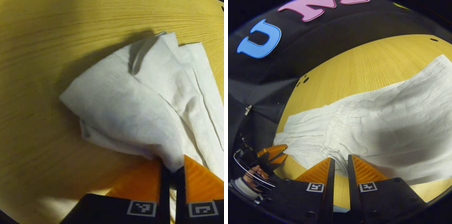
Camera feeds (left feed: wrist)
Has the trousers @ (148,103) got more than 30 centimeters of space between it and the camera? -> No.
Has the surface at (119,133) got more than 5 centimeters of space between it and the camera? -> Yes.
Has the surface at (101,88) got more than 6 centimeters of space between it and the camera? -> Yes.
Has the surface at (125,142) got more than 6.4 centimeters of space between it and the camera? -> Yes.
